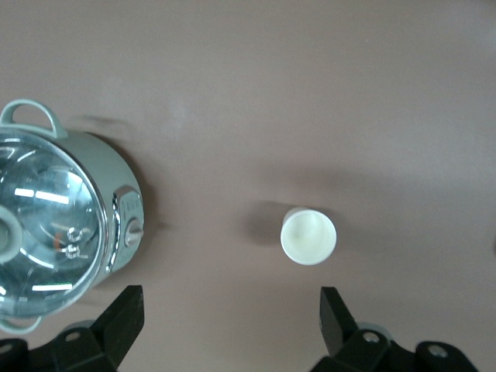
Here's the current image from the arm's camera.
Q1. How far must I push the gripper forward so the fingertips line up with the cup? Round it. Tell me briefly.
A1. About 27 centimetres.

Q2. How much do the fingers need to go left or right to get in line with the cup? Round it. Tell me briefly.
A2. Roughly 9 centimetres to the right for the cup.

